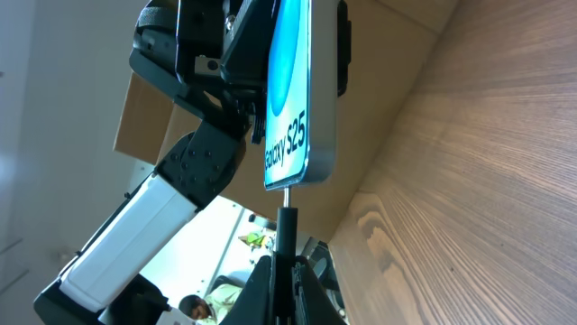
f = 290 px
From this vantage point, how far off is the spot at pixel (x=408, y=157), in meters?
Somewhere near 0.675 meters.
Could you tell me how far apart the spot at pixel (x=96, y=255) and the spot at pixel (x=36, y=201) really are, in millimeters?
I get 3465 millimeters.
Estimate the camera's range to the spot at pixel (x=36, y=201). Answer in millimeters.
Looks like 2873 millimeters.
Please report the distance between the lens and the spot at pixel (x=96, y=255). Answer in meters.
Roughly 0.288 meters from the viewpoint.
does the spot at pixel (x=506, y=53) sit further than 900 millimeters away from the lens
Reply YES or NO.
NO.
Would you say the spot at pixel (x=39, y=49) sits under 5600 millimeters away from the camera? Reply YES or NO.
YES.
